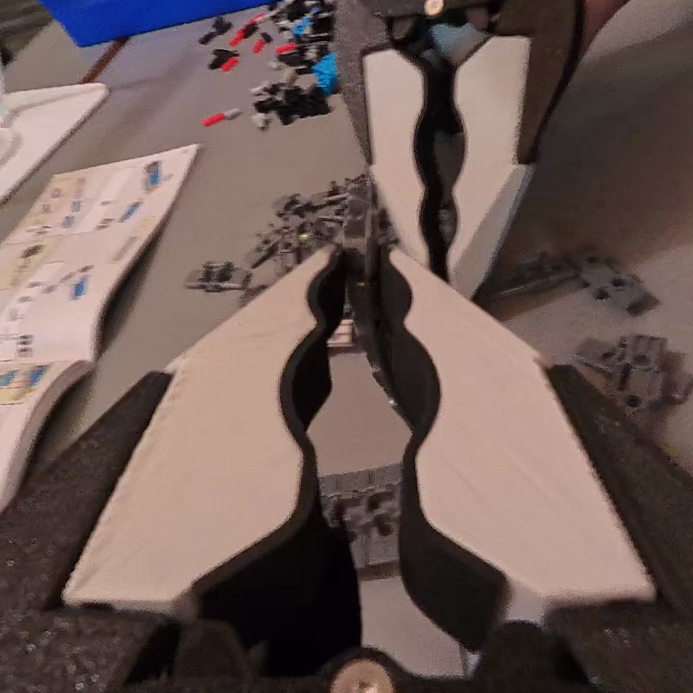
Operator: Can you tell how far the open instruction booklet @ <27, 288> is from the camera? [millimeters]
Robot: Somewhere near 349 millimeters.
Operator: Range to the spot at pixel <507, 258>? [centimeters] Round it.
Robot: 26 centimeters.
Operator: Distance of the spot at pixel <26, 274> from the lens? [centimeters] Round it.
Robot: Approximately 36 centimeters.
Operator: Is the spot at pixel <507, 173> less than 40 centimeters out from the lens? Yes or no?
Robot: Yes.
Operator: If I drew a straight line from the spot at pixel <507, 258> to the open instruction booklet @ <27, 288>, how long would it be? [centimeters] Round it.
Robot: Roughly 27 centimeters.
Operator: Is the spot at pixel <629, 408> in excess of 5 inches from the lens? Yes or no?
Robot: Yes.
